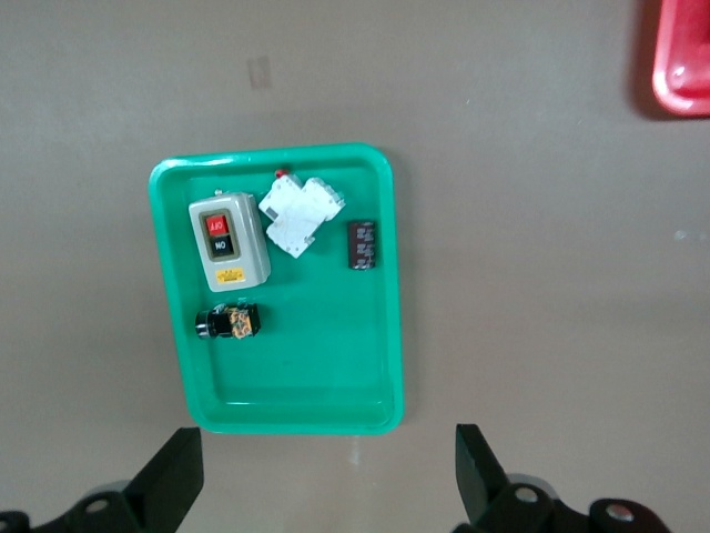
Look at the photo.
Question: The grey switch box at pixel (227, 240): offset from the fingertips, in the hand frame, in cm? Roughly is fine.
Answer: 12cm left, 7cm up and 28cm forward in the hand's frame.

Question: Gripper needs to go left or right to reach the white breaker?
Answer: Left.

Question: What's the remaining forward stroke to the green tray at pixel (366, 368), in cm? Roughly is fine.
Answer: Estimated 35cm.

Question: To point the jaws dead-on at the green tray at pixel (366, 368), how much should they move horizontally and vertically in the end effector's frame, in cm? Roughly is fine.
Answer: To center the green tray at pixel (366, 368) on the tool axis, the gripper moves 2cm right and 8cm down.

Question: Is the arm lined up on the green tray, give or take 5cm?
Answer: no

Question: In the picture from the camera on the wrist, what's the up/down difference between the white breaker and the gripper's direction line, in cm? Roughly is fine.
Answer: Estimate: 10cm up.

